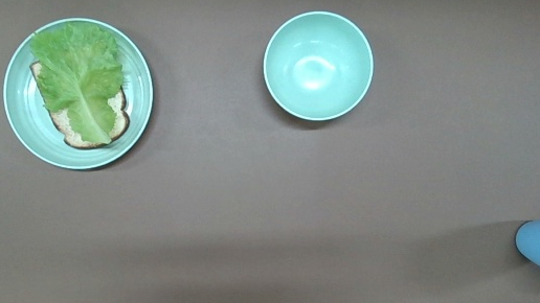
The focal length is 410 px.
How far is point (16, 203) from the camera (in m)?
0.562
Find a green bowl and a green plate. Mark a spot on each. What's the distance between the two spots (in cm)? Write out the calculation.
Green bowl: at (319, 59), depth ≈ 53.2 cm
Green plate: at (32, 126), depth ≈ 54.6 cm
Gap in the image plane ≈ 39.4 cm
Depth gap = 54.6 − 53.2 = 1.4 cm
Straight-line distance = √(gap in the image plane² + depth gap²) = √(39.4² + 1.4²) = 39.4 cm
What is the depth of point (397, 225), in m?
0.554
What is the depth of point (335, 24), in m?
0.503
